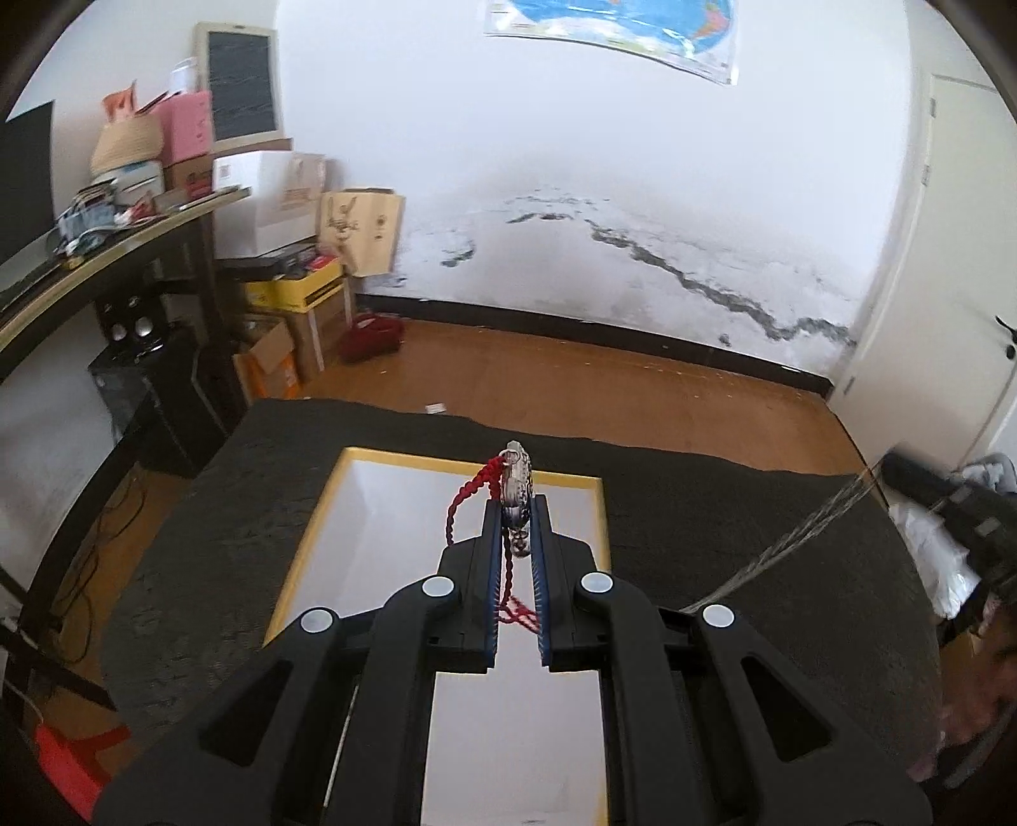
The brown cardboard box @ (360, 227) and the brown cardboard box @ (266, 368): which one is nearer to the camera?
The brown cardboard box @ (266, 368) is in front.
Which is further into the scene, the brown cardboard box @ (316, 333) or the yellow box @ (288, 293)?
I'd go with the brown cardboard box.
